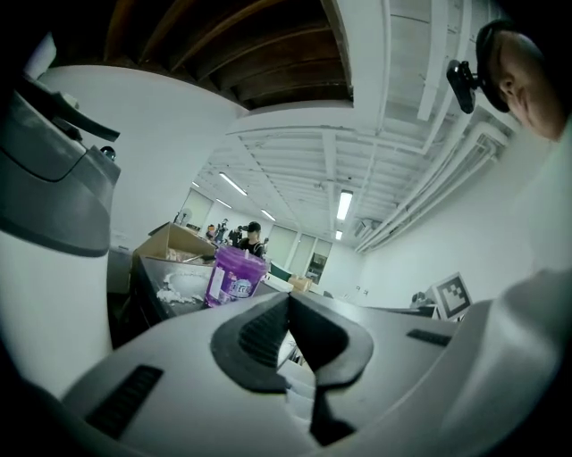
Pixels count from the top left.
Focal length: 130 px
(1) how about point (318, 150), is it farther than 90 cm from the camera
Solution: yes
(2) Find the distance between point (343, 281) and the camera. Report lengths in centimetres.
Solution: approx. 401.5 cm
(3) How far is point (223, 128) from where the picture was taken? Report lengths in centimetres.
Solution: approx. 128.7 cm
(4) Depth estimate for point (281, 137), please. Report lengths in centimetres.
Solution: approx. 184.6 cm
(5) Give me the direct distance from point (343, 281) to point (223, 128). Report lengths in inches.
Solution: approx. 187.6 in
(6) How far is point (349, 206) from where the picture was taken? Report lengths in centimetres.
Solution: approx. 270.2 cm
